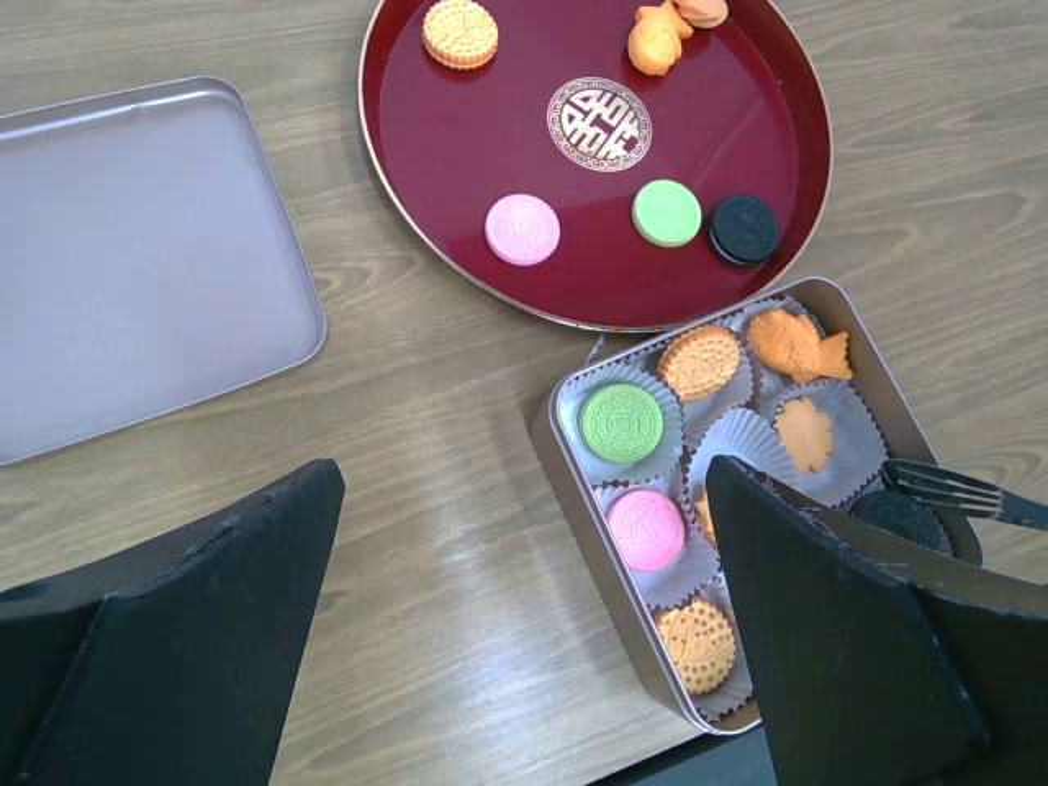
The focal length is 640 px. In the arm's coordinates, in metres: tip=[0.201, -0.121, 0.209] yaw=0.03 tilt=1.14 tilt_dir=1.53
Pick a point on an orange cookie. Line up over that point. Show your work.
Orange cookie: pixel (460, 31)
Spot straight below the gripper: (467, 526)
Error right in the image: about -0.011 m
Error up in the image: about 0.299 m
Image right, in the arm's axes = (cos(yaw), sin(yaw)) = (cos(0.03), sin(0.03)) = (1.000, 0.030)
Image up, in the arm's axes = (-sin(yaw), cos(yaw)) = (-0.030, 1.000)
Move = error right * image right + error up * image up = -0.011 * (1.000, 0.030) + 0.299 * (-0.030, 1.000) = (-0.020, 0.299) m
New position = tip + move = (0.201, -0.121) + (-0.020, 0.299) = (0.181, 0.178) m
Distance to move = sqrt((-0.020)^2 + 0.299^2) = 0.300 m
Already lined up (within 0.02 m)? 0.300 >= 0.02, so no
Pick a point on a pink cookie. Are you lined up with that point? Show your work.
Pink cookie: pixel (521, 228)
Spot straight below the gripper: (467, 526)
Error right in the image: about 0.027 m
Error up in the image: about 0.171 m
Image right, in the arm's axes = (cos(yaw), sin(yaw)) = (cos(0.03), sin(0.03)) = (1.000, 0.030)
Image up, in the arm's axes = (-sin(yaw), cos(yaw)) = (-0.030, 1.000)
Move = error right * image right + error up * image up = 0.027 * (1.000, 0.030) + 0.171 * (-0.030, 1.000) = (0.022, 0.172) m
New position = tip + move = (0.201, -0.121) + (0.022, 0.172) = (0.223, 0.051) m
Distance to move = sqrt(0.022^2 + 0.172^2) = 0.173 m
Lined up (within 0.02 m)? 0.173 >= 0.02, so no
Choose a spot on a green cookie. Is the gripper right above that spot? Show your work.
Green cookie: pixel (619, 424)
Spot straight below the gripper: (467, 526)
Error right in the image: about 0.081 m
Error up in the image: about 0.054 m
Image right, in the arm's axes = (cos(yaw), sin(yaw)) = (cos(0.03), sin(0.03)) = (1.000, 0.030)
Image up, in the arm's axes = (-sin(yaw), cos(yaw)) = (-0.030, 1.000)
Move = error right * image right + error up * image up = 0.081 * (1.000, 0.030) + 0.054 * (-0.030, 1.000) = (0.079, 0.056) m
New position = tip + move = (0.201, -0.121) + (0.079, 0.056) = (0.280, -0.065) m
Distance to move = sqrt(0.079^2 + 0.056^2) = 0.097 m
Lined up (within 0.02 m)? 0.097 >= 0.02, so no
